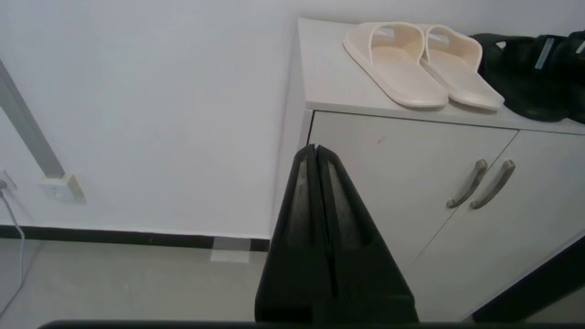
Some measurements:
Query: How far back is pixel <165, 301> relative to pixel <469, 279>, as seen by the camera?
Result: roughly 20.3 cm
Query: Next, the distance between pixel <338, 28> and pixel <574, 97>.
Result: roughly 29.6 cm
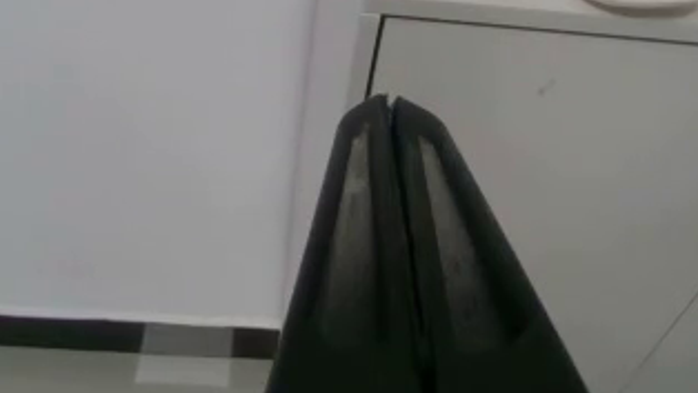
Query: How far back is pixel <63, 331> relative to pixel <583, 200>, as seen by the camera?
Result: roughly 44.6 cm
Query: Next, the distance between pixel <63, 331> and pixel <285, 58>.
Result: roughly 45.0 cm
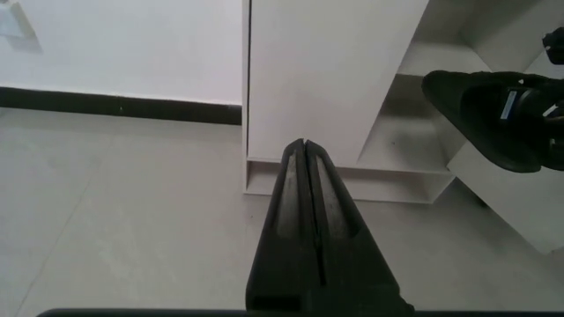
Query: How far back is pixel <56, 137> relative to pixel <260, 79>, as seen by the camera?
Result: roughly 25.3 cm
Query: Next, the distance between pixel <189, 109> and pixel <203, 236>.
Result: roughly 32.9 cm
